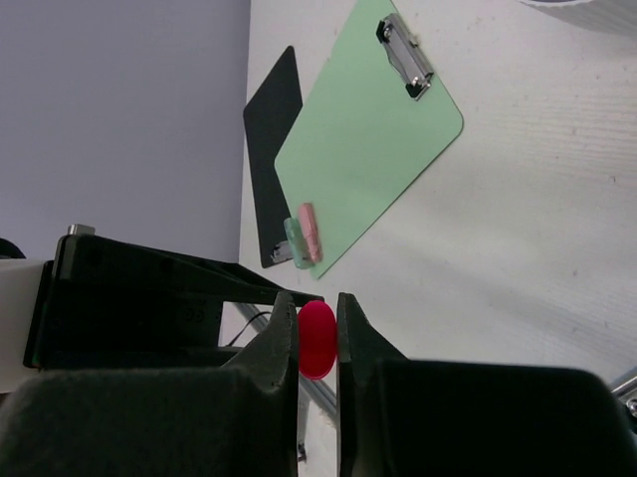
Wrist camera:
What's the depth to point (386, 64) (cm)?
About 40.4 centimetres
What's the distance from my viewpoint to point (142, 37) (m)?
About 0.633 metres
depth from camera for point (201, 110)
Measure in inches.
About 28.1 inches
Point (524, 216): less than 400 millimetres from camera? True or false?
True
